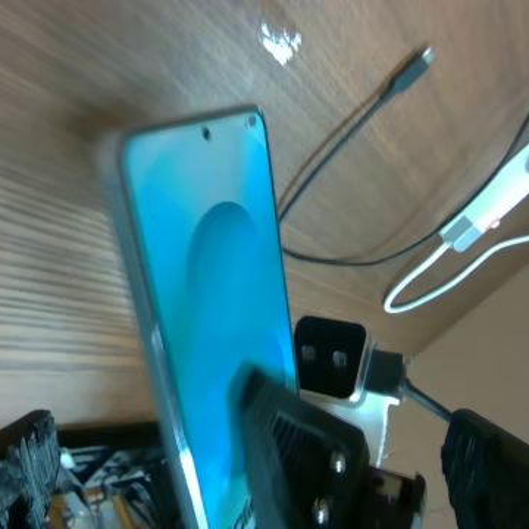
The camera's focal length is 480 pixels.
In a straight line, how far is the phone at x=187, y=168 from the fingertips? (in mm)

My estimate: 67 mm.

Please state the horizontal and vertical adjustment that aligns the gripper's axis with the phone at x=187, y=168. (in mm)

Move 17 mm to the left and 41 mm up.

